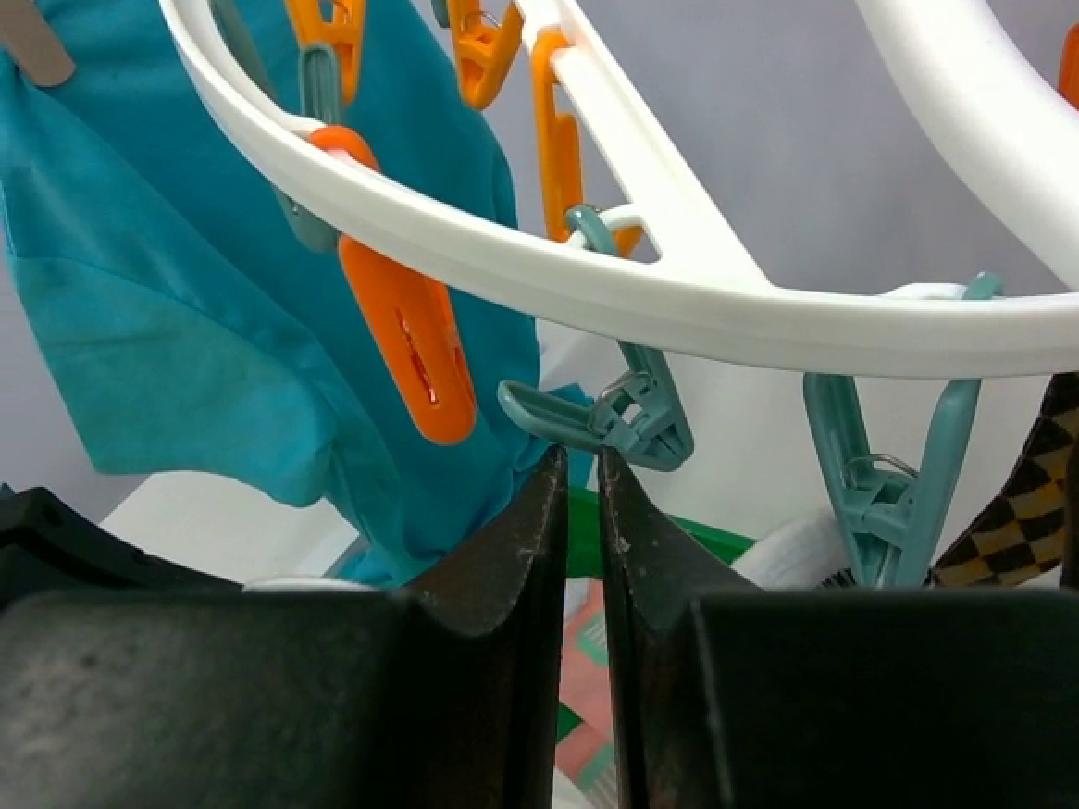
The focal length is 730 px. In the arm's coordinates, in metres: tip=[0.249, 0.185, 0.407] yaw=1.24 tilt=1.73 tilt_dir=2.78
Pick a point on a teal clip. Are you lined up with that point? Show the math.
Teal clip: pixel (891, 511)
Where the gripper would land, going straight down: (580, 467)
Offset right in the image ≈ 0.060 m
Offset up in the image ≈ -0.009 m
Image right, in the arm's axes = (cos(yaw), sin(yaw)) = (cos(1.24), sin(1.24)) = (0.325, 0.946)
Image up, in the arm's axes = (-sin(yaw), cos(yaw)) = (-0.946, 0.325)
Move = offset right * image right + offset up * image up = 0.060 * (0.325, 0.946) + (-0.009) * (-0.946, 0.325) = (0.028, 0.054) m
New position = tip + move = (0.249, 0.185) + (0.028, 0.054) = (0.277, 0.239) m
Length of the move = sqrt(0.028^2 + 0.054^2) = 0.061 m
Lined up (within 0.02 m)? 0.061 >= 0.02, so no
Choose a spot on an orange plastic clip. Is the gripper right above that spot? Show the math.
Orange plastic clip: pixel (561, 178)
Where the gripper would land, going straight down: (580, 467)
Offset right in the image ≈ 0.001 m
Offset up in the image ≈ 0.064 m
Image right, in the arm's axes = (cos(yaw), sin(yaw)) = (cos(1.24), sin(1.24)) = (0.325, 0.946)
Image up, in the arm's axes = (-sin(yaw), cos(yaw)) = (-0.946, 0.325)
Move = offset right * image right + offset up * image up = 0.001 * (0.325, 0.946) + 0.064 * (-0.946, 0.325) = (-0.060, 0.022) m
New position = tip + move = (0.249, 0.185) + (-0.060, 0.022) = (0.189, 0.207) m
Length of the move = sqrt((-0.060)^2 + 0.022^2) = 0.064 m
Lined up (within 0.02 m)? 0.064 >= 0.02, so no
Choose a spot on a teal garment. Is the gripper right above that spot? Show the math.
Teal garment: pixel (208, 347)
Where the gripper would land, going straight down: (580, 467)
Offset right in the image ≈ -0.196 m
Offset up in the image ≈ 0.168 m
Image right, in the arm's axes = (cos(yaw), sin(yaw)) = (cos(1.24), sin(1.24)) = (0.325, 0.946)
Image up, in the arm's axes = (-sin(yaw), cos(yaw)) = (-0.946, 0.325)
Move = offset right * image right + offset up * image up = -0.196 * (0.325, 0.946) + 0.168 * (-0.946, 0.325) = (-0.223, -0.131) m
New position = tip + move = (0.249, 0.185) + (-0.223, -0.131) = (0.026, 0.054) m
Length of the move = sqrt((-0.223)^2 + (-0.131)^2) = 0.259 m
Lined up (within 0.02 m)? 0.259 >= 0.02, so no
